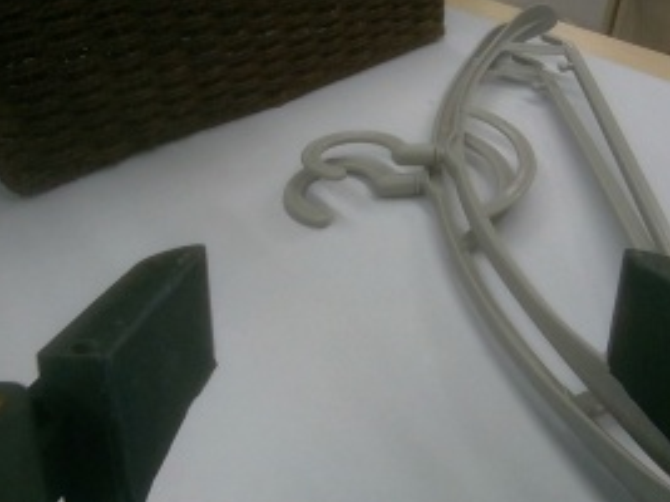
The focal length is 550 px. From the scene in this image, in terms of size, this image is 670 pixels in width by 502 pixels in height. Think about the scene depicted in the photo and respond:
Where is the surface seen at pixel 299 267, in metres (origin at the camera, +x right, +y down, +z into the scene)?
(-0.018, 0.008, 0.286)

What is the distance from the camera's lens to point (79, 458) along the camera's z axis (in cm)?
6.9

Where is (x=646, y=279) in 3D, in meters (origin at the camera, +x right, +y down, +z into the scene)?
(0.051, 0.005, 0.088)

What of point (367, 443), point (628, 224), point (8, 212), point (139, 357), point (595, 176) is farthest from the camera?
point (8, 212)

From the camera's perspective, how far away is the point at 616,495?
7.43 inches

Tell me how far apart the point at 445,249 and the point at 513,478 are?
0.124 m

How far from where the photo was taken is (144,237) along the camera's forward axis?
0.314 m

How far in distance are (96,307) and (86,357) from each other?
1.3cm

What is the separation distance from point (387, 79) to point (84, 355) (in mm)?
410

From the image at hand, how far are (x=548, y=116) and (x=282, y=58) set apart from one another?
19.7 cm

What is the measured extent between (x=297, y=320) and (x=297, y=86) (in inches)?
8.87

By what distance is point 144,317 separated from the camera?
0.075m

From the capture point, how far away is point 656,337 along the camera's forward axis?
8.6cm

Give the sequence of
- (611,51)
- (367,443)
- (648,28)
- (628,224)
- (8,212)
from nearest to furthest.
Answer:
(367,443) → (628,224) → (8,212) → (611,51) → (648,28)

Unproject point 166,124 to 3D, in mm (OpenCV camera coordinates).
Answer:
(-114, -87, 377)

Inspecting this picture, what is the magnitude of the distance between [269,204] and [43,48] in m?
0.154

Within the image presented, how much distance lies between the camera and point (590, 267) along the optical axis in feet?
0.884

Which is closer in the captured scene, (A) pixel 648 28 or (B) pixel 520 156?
(B) pixel 520 156

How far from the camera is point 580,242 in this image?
28.4cm

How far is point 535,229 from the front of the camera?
29.3 centimetres

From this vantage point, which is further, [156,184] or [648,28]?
[648,28]

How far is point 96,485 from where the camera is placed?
0.228 ft

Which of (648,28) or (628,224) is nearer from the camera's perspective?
(628,224)
